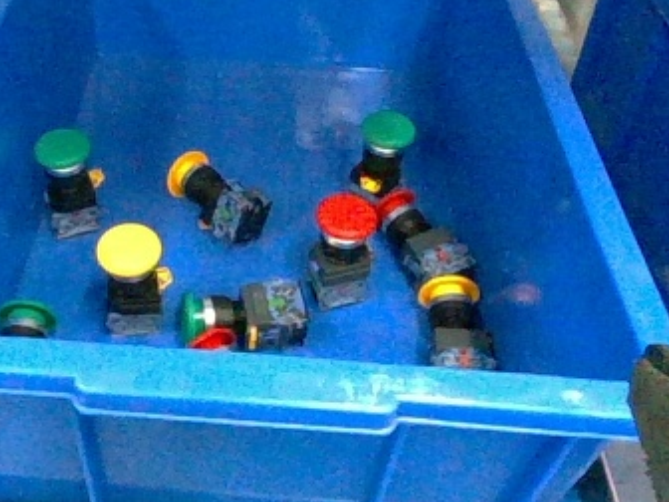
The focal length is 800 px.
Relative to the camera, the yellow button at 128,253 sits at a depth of 471 millimeters.
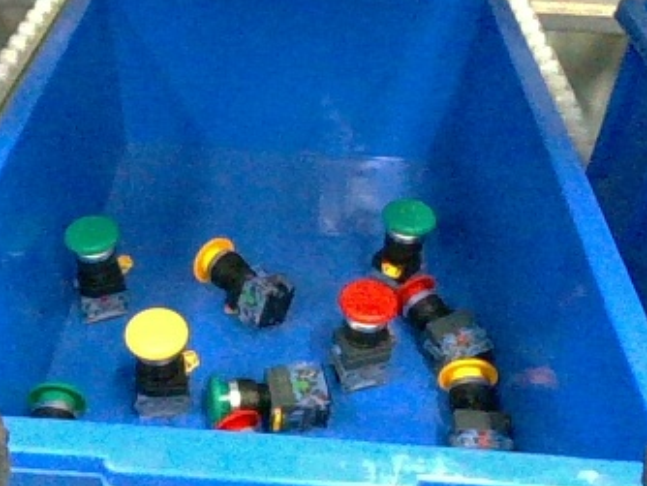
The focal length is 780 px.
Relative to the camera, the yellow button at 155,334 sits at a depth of 478 millimeters.
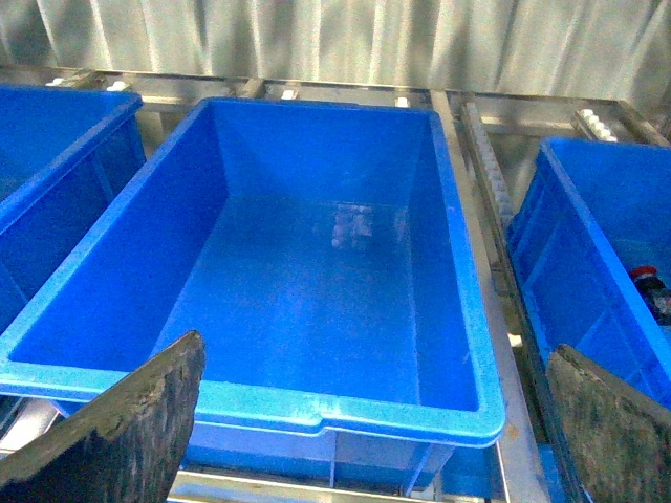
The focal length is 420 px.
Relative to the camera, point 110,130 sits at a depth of 561 millimeters.
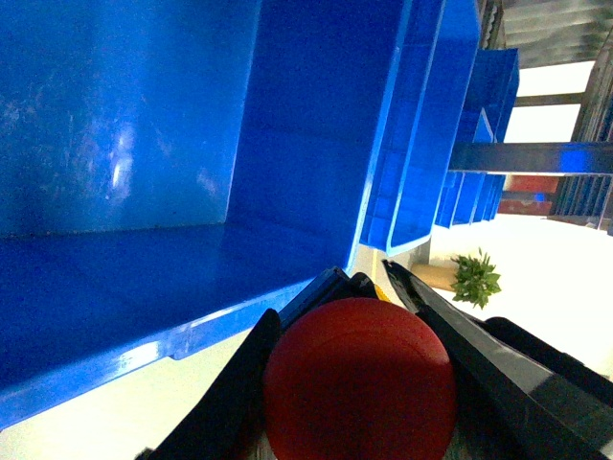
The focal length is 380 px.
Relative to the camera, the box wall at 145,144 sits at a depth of 346 millimeters.
